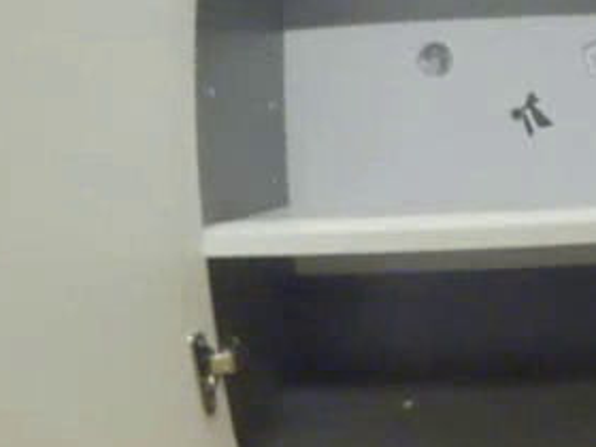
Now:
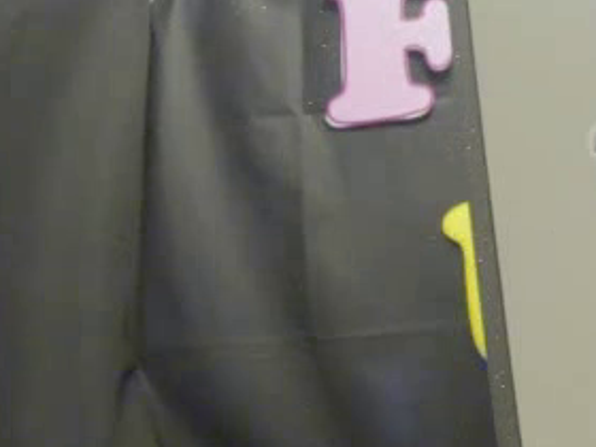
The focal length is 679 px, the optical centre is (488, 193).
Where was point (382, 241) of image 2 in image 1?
hidden
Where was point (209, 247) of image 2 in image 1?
out of view
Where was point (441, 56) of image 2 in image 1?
out of view
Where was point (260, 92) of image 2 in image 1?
out of view
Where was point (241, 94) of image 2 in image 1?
out of view
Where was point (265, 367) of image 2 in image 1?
hidden
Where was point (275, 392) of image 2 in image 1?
hidden
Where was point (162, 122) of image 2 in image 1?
out of view
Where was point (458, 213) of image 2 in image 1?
out of view
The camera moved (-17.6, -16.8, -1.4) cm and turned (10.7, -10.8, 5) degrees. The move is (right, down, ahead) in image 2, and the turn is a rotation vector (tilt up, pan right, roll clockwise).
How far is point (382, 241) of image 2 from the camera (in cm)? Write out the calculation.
Match in image 1: hidden, so can't triangulate
Depth: about 104.5 cm
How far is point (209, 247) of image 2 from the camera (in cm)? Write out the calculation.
Match in image 1: out of view, so can't triangulate
Depth: about 104.0 cm
